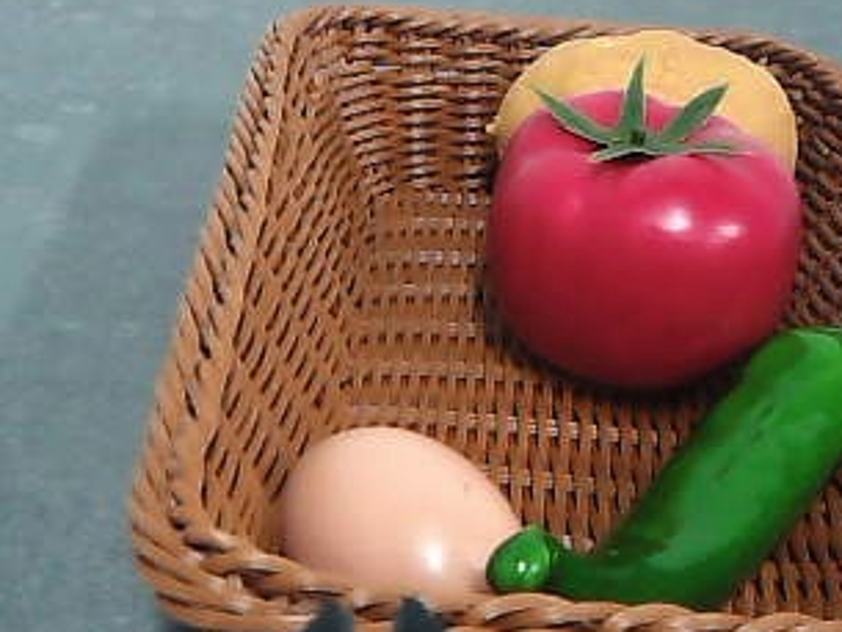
Operator: How do the tomato near (647, 247) and the pale egg near (398, 514) compare, which is closer to the camera?
Robot: pale egg
Operator: Can I get the width of the tomato near (647, 247) (cm)? Number only.
Robot: 7.9
Operator: Checking: how far is the pale egg near (398, 514) from the brown wicker basket near (296, 224) (cm)? Number only.
Robot: 12.0
Operator: Q: distance between the green pepper near (730, 476) and the tomato near (647, 247) (cm)? Number only.
Robot: 6.0
